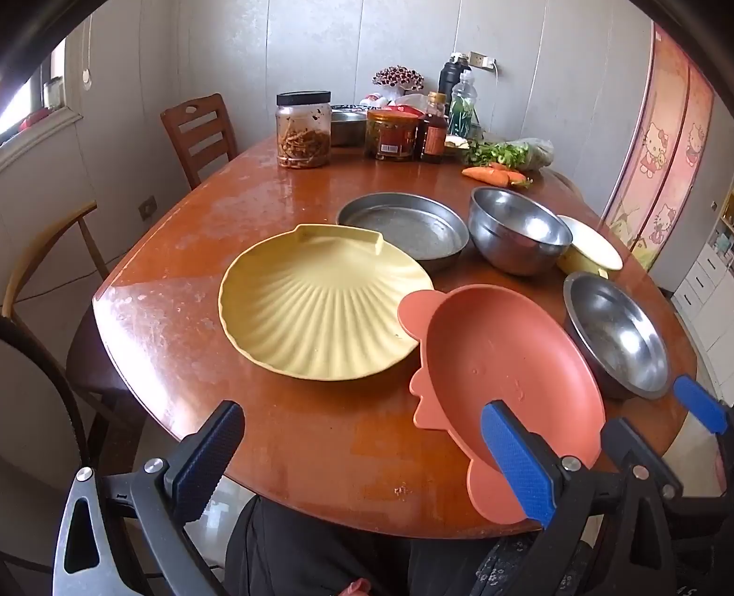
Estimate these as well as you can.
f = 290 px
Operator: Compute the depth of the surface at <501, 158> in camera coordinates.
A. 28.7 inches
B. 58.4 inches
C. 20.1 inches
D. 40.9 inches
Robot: C.
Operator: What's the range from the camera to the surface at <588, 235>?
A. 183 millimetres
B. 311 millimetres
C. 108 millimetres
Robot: B.
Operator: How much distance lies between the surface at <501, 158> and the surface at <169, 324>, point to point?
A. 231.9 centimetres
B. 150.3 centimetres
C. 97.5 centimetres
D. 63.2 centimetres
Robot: D.
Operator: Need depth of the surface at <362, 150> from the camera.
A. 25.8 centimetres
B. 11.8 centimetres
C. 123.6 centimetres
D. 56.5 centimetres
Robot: D.
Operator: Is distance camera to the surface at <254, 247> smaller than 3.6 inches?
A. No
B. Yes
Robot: A.
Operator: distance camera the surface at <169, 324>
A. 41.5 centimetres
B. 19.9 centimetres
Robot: B.
